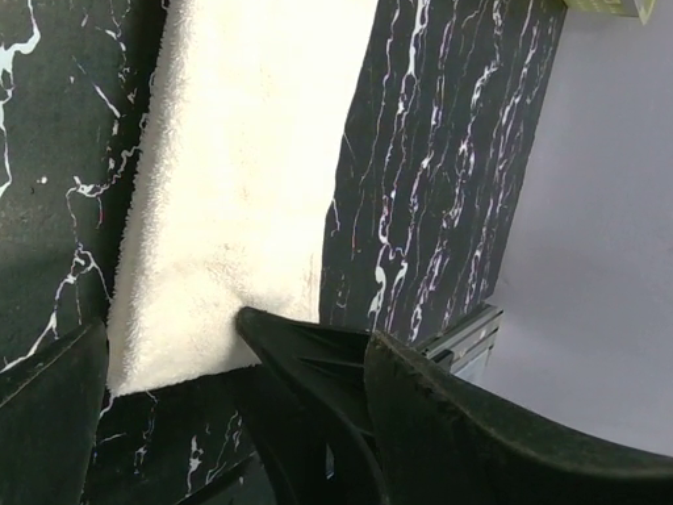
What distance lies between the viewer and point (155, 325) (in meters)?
0.249

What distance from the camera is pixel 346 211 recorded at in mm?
411

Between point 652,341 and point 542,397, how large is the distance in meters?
0.167

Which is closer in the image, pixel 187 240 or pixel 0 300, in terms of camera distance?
pixel 0 300

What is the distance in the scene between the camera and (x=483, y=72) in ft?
1.836

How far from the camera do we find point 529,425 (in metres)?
0.086

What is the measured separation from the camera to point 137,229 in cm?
22.9

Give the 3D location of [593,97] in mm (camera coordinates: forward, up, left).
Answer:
(780, 195, -319)

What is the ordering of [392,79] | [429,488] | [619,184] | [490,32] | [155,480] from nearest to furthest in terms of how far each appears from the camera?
[429,488], [155,480], [392,79], [490,32], [619,184]

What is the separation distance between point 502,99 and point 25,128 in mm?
538

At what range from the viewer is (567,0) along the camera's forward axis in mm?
695

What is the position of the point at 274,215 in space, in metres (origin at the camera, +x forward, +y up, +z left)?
(0.304, 0.020, 0.034)

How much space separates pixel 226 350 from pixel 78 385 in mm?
192

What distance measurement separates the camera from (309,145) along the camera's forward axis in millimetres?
319

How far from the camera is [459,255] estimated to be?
0.669 m

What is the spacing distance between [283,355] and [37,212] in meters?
0.139

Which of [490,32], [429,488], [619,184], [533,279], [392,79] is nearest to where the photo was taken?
[429,488]

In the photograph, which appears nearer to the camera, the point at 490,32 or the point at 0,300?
the point at 0,300

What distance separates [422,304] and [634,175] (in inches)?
13.89

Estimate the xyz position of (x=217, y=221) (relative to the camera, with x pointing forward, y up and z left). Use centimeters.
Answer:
(26.5, 1.5, 5.7)

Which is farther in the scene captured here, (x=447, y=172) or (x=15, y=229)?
(x=447, y=172)

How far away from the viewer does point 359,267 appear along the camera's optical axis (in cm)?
45.9

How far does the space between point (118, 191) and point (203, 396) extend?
5.80 inches
